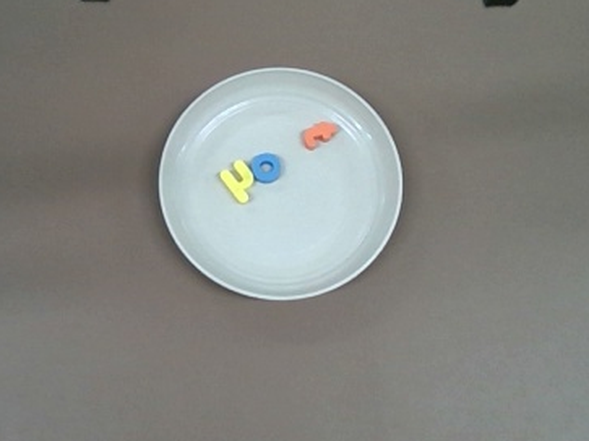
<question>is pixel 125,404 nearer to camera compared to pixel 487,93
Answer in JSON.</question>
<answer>{"estimate": true}</answer>
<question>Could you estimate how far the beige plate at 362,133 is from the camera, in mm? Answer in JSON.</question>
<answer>{"estimate_mm": 542}</answer>
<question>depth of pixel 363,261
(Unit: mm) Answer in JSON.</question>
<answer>{"estimate_mm": 499}</answer>
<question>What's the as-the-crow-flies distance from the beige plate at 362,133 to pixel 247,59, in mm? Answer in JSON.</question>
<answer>{"estimate_mm": 124}</answer>
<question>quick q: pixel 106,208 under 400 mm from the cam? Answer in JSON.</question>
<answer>{"estimate": false}</answer>
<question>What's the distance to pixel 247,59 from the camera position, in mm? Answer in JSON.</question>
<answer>{"estimate_mm": 562}</answer>
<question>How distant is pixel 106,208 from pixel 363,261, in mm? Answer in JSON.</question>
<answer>{"estimate_mm": 218}</answer>
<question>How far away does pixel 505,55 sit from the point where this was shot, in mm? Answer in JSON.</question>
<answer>{"estimate_mm": 582}</answer>
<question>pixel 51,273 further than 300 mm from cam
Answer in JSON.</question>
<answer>{"estimate": true}</answer>
